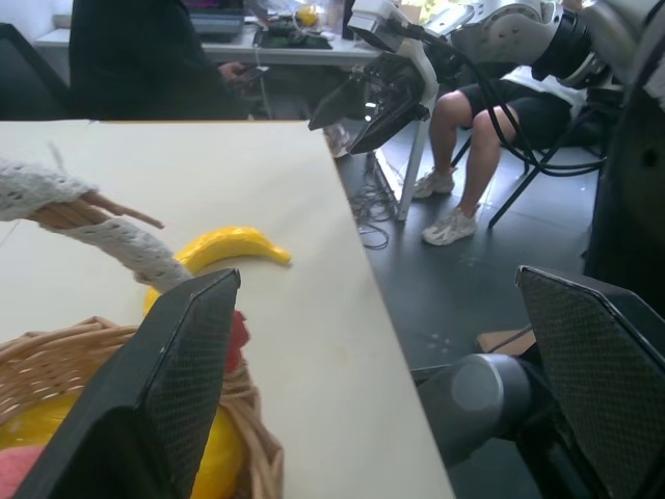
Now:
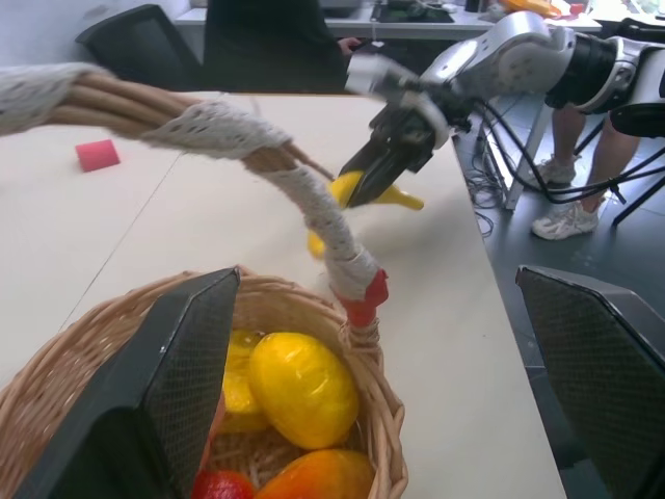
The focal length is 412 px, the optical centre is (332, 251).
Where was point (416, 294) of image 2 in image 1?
[302, 322]
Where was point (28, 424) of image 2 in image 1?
out of view
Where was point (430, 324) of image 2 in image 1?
[318, 351]
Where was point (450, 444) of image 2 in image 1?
[342, 471]
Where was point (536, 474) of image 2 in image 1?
[423, 484]
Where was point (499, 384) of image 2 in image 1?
[385, 401]
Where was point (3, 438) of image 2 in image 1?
out of view
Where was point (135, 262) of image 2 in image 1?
out of view
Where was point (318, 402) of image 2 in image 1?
hidden
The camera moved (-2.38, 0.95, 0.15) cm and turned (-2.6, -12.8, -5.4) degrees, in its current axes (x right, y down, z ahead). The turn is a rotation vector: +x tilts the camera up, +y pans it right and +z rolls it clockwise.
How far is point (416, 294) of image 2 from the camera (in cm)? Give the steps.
Match in image 1: (302, 322)
Lens distortion: small
With the camera's turn undone = (302, 322) rotated by (2.6, 12.8, 5.4) degrees = (389, 304)
Shift in x = 389 - 416 = -27 px
Pixels from centre = 389 - 332 = 57 px
Depth = (focal length · move right - pixels from centre · move ahead) / shift = (412 · (-2.38) - 57 · 0.15) / (-27) = (-980.56 - 8.55) / (-27) = -989.11 / (-27) = 36.6 cm
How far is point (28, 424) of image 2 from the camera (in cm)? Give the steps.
Match in image 1: out of view, so can't triangulate
Depth by eye ≈ 19.7 cm
